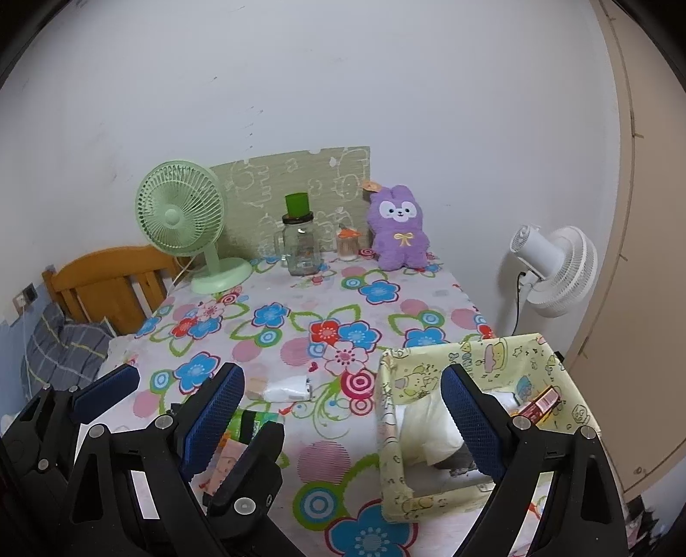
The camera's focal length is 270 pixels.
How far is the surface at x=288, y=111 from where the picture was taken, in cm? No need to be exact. 57
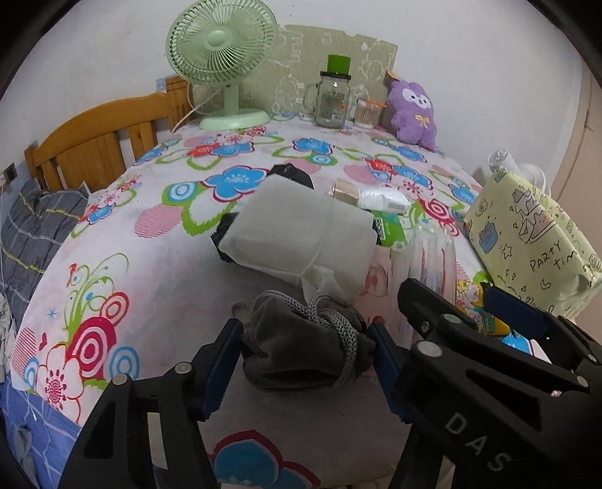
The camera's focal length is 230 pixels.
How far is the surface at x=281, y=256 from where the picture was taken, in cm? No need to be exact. 13
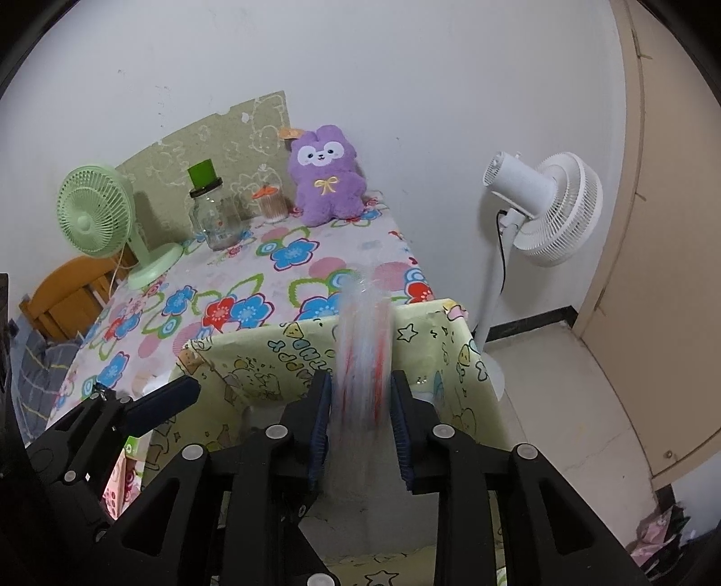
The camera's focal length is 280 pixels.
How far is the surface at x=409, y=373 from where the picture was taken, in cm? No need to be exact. 20
